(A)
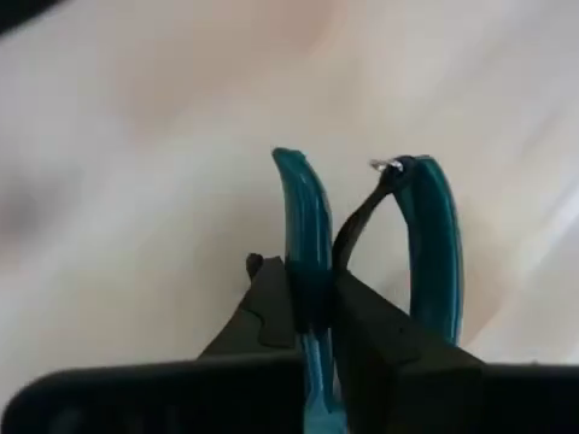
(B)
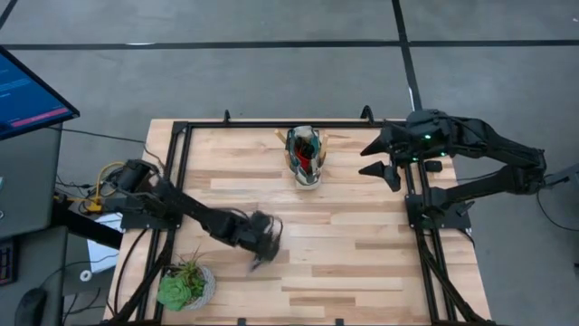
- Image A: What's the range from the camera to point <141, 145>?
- 4.6 in
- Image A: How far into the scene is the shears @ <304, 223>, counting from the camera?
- 3.6 in
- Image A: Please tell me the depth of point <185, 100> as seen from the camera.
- 4.8 in
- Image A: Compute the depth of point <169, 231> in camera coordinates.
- 4.7 in
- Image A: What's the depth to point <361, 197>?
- 5.6 in
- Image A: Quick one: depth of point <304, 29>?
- 5.3 in
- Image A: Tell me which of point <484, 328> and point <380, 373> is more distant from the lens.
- point <484, 328>
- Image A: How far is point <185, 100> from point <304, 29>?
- 1.9 in
